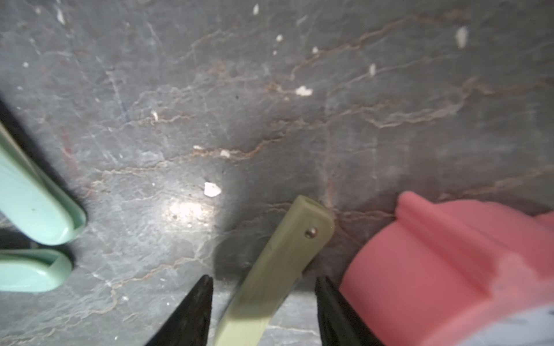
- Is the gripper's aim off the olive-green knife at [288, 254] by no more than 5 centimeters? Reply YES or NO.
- YES.
